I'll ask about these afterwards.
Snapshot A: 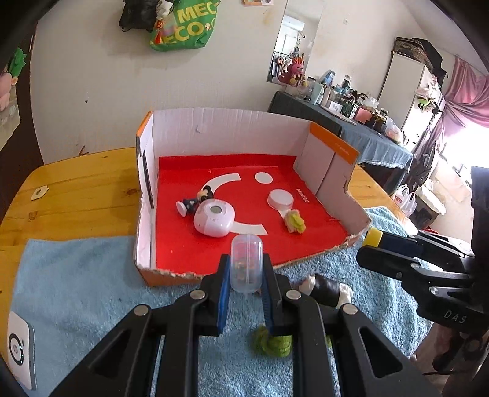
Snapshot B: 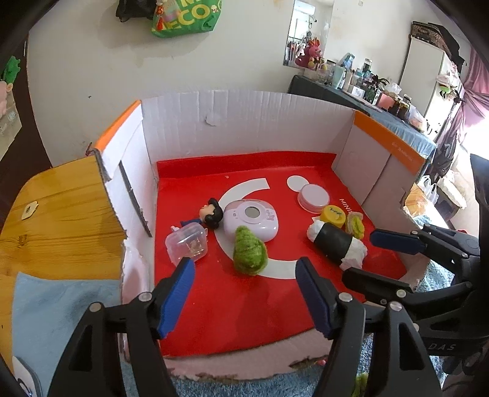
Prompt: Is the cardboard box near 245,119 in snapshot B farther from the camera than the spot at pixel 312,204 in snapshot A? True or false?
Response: False

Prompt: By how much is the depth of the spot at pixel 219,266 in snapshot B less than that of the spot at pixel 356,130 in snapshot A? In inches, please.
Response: 25.4

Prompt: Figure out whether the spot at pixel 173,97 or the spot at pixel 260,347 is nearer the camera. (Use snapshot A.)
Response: spot at pixel 260,347

